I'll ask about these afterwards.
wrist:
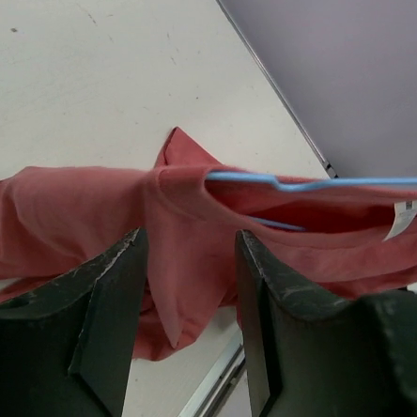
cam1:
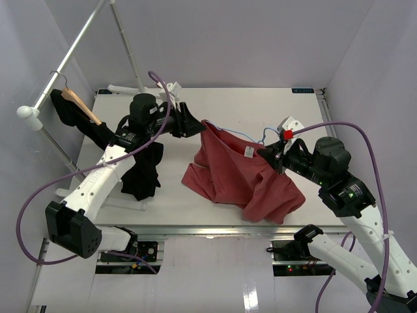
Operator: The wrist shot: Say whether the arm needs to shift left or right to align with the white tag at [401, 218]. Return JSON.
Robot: {"result": "right"}
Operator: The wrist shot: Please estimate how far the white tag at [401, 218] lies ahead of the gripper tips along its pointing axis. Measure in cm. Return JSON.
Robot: {"result_cm": 6.1}
